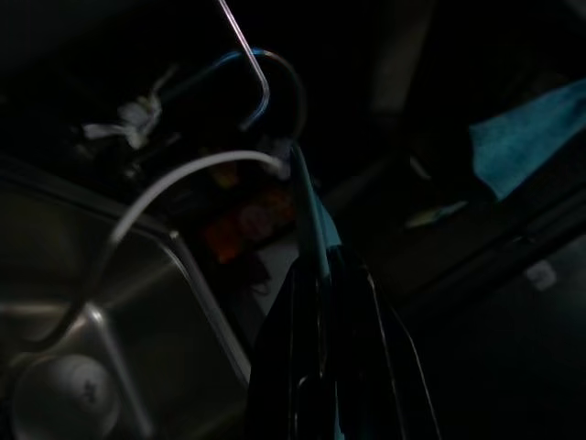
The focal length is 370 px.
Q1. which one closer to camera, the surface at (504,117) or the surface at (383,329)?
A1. the surface at (383,329)

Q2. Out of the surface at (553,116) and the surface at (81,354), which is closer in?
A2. the surface at (553,116)

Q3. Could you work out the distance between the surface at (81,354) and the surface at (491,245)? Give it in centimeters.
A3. 91.8 cm

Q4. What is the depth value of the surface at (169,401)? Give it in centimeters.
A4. 56.6 cm

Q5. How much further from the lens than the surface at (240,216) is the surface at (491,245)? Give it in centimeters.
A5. 19.5 cm

